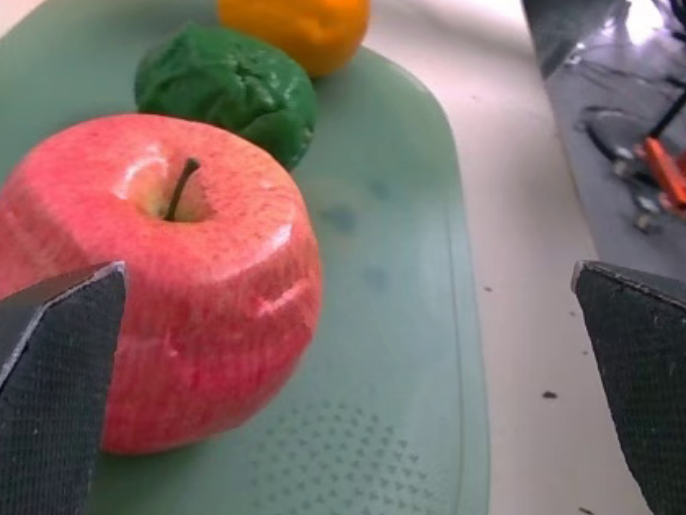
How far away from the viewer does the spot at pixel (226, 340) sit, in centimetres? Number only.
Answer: 13
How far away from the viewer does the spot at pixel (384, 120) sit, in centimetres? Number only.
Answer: 32
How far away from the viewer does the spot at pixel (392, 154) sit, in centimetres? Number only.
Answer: 31
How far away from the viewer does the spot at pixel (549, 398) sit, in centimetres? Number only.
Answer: 24
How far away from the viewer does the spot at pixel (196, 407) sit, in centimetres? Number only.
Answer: 13
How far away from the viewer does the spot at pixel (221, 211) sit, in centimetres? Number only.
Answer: 14
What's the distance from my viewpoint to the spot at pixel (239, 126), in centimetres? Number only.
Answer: 21
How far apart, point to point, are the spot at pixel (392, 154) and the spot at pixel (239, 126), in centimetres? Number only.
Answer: 11
